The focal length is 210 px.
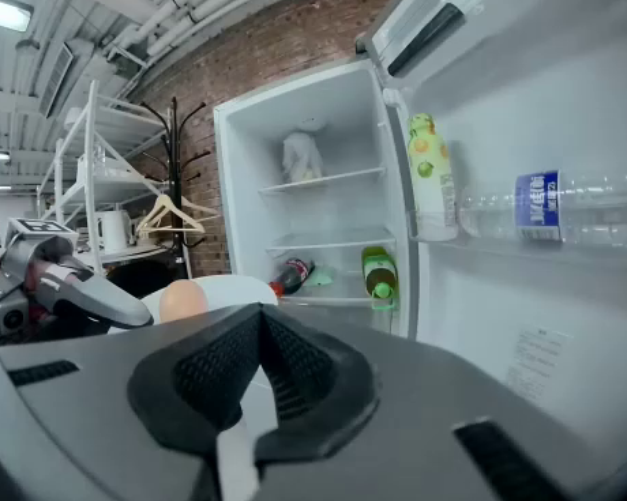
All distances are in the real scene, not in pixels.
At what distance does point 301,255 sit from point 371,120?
626 millimetres

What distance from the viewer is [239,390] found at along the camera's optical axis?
0.09 m

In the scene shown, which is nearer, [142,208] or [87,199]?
[87,199]

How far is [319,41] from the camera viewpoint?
79.5 cm

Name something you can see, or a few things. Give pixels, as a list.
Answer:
- plate (235, 293)

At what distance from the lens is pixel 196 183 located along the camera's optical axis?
1209 mm

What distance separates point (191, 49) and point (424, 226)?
1.99 m

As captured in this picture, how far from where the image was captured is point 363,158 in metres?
0.79

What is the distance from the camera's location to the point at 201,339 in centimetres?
7.1

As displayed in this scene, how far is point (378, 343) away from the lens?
82 millimetres

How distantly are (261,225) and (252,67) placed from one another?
1077 millimetres

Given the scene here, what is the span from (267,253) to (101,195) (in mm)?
1371

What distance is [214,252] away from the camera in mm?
1256

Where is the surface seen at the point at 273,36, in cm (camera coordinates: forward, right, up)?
(82.8, -17.9, 129.8)

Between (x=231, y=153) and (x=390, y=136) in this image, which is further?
(x=231, y=153)

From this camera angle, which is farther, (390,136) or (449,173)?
(390,136)

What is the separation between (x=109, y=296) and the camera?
0.13 meters

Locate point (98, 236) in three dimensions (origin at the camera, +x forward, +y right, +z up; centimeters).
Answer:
(84.5, -128.6, 2.0)
